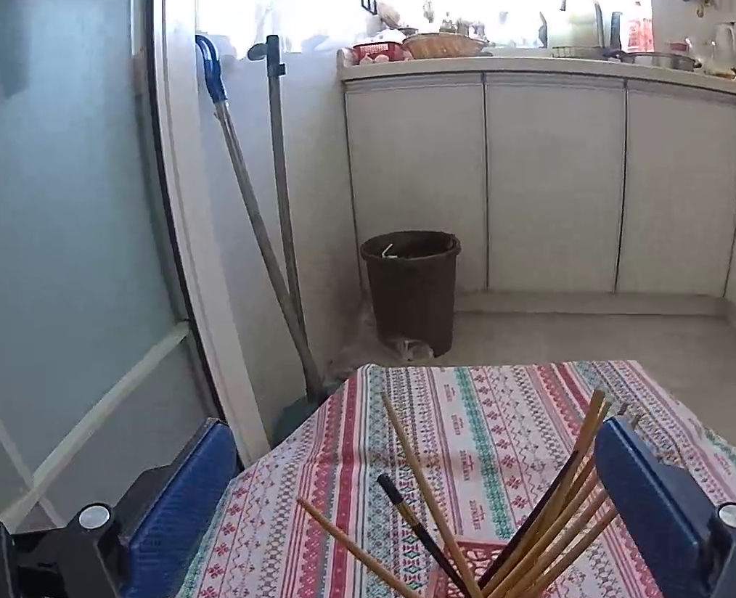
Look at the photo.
### Farther one, the spot at pixel [591, 334] or the spot at pixel [258, 265]? Reply in plain English.
The spot at pixel [591, 334] is the more distant one.

### What's the distance to the spot at pixel [365, 133] from the camera position? Reply in plain English.
I'd estimate 123.3 centimeters.

### Give an estimate of the distance between the spot at pixel [498, 524] and the spot at pixel [444, 20]. Reply in plain English.
Straight line: 174.9 centimeters.

### How far does the spot at pixel [710, 263] lie from the point of view of this shot? Reply in plain English.
Roughly 108.1 centimeters.

### Find out if the spot at pixel [444, 20] is farther than 70 centimeters from the camera
Answer yes or no.
yes

